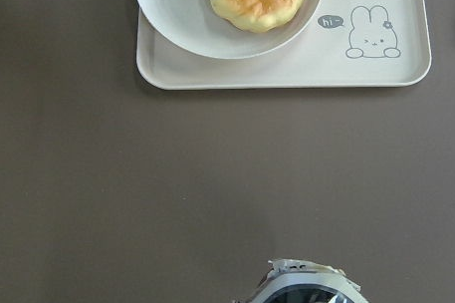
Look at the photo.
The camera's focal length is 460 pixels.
Find the distance between the drawn rabbit at (x=373, y=37) and the tray at (x=373, y=3). Tell me briefly.
The distance separating the drawn rabbit at (x=373, y=37) and the tray at (x=373, y=3) is roughly 0.041m.
gripper aperture needed for the drawn rabbit? Tell me briefly.
The drawn rabbit measures 0.048m across.
